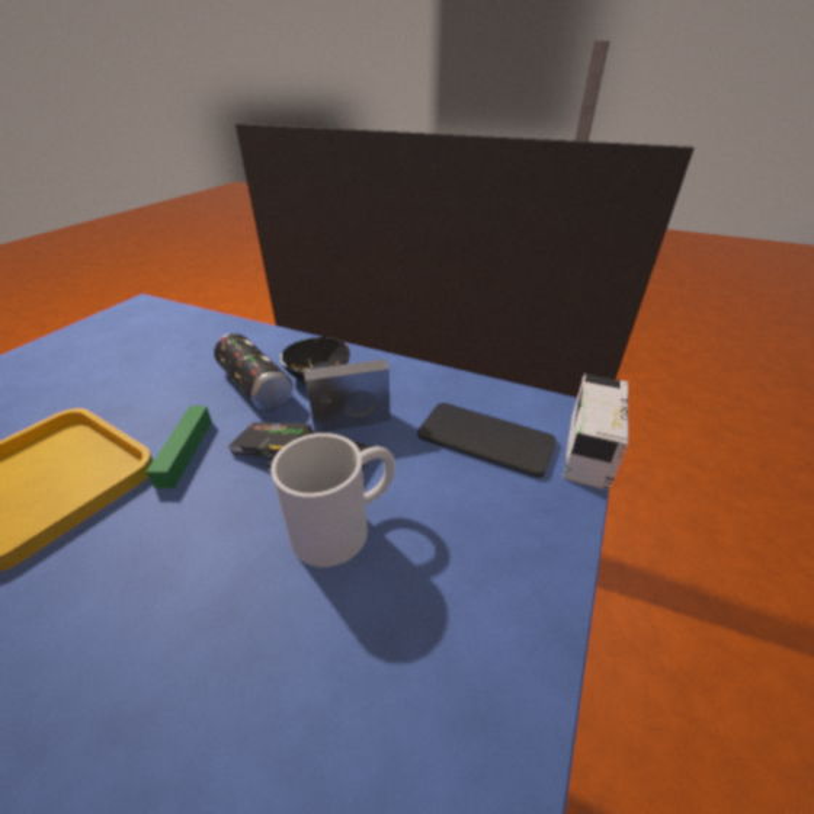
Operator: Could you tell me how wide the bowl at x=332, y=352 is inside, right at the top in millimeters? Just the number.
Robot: 90
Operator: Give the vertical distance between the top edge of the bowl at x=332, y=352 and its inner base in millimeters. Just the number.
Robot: 29
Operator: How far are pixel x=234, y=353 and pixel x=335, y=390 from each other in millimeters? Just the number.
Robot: 167
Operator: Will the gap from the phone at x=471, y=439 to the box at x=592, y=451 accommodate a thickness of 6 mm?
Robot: yes
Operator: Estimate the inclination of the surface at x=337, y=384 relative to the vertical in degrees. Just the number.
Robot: 1
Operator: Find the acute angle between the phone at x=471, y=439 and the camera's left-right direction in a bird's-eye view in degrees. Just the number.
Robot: 27
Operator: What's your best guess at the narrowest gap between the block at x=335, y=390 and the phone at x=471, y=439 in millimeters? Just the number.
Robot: 39
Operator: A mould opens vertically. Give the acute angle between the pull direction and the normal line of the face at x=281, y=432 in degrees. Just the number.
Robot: 15
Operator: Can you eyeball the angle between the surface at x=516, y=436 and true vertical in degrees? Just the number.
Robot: 90
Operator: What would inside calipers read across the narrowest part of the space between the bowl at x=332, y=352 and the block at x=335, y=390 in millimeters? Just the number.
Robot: 58
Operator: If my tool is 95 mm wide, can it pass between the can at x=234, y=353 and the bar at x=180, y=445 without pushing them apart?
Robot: no
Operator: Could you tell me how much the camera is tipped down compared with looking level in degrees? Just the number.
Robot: 37
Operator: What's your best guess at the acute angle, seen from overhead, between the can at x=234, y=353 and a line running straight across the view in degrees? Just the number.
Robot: 51
